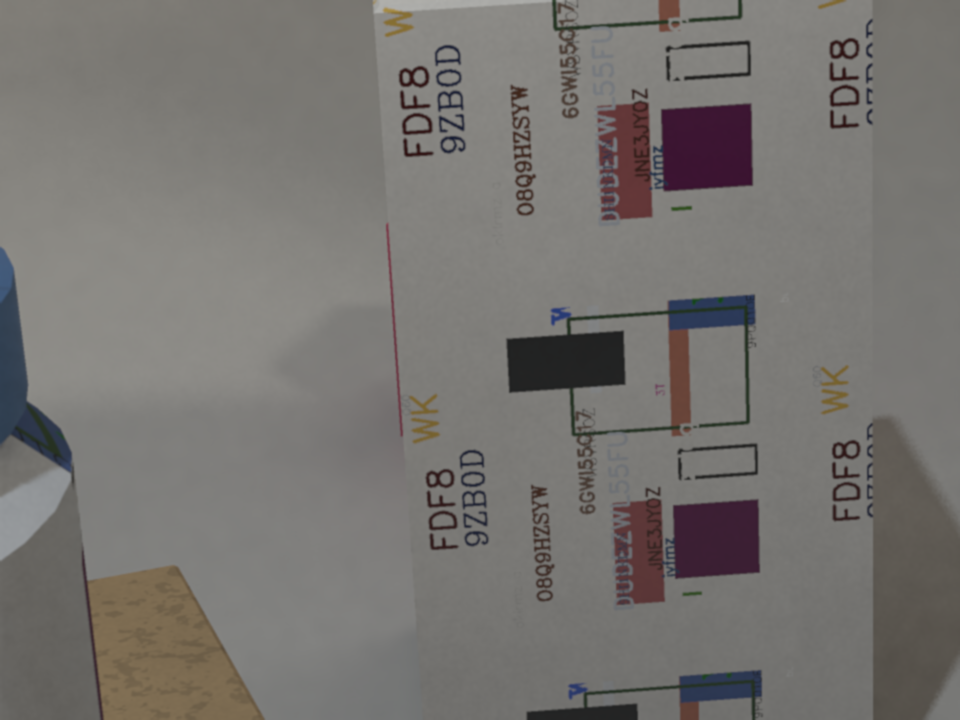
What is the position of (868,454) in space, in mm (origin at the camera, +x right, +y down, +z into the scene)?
(53, 13, 325)

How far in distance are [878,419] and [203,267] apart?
0.660ft

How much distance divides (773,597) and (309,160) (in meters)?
0.403

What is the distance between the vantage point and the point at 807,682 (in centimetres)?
33.6

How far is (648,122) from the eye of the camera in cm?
30.8

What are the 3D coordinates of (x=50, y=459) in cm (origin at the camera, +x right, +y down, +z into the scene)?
(-3.8, 0.9, 21.3)

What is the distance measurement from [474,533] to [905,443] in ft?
0.564

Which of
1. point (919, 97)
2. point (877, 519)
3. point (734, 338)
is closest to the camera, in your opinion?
point (734, 338)

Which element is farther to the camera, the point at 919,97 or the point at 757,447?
the point at 919,97

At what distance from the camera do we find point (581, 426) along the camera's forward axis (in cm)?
32.2

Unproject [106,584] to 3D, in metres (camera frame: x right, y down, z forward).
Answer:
(-0.053, 0.032, 0.342)

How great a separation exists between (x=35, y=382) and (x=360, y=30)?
38.0cm

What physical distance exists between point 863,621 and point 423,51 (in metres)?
0.101

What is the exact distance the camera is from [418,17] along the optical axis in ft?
0.992

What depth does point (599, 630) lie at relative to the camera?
0.332 metres

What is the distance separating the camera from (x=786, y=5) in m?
0.304

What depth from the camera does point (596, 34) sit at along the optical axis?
0.304 m

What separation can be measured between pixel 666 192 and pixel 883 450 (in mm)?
175

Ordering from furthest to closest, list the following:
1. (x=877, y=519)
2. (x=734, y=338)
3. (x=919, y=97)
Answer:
1. (x=919, y=97)
2. (x=877, y=519)
3. (x=734, y=338)

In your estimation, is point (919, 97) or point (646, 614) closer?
point (646, 614)

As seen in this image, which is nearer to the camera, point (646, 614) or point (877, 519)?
point (646, 614)

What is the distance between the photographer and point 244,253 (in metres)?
0.625

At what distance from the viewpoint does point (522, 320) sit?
316mm
